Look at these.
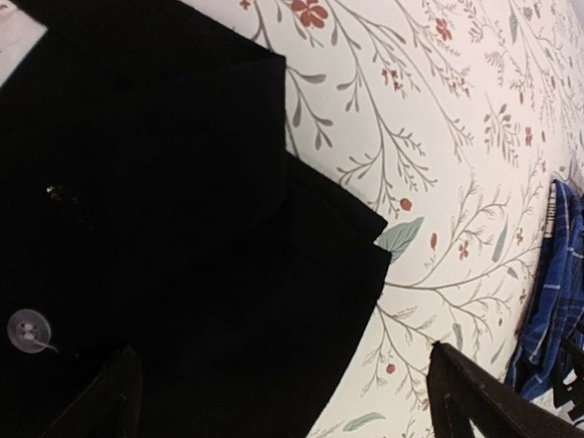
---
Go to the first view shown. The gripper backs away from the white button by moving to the right.
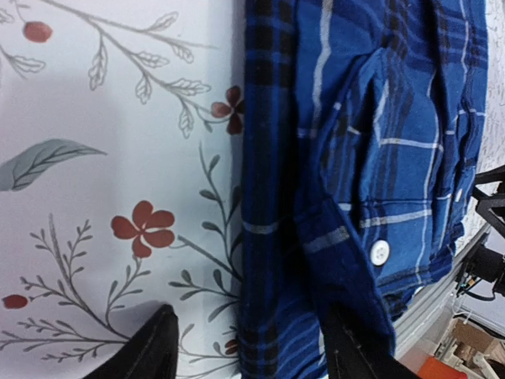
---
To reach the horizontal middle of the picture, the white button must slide left.
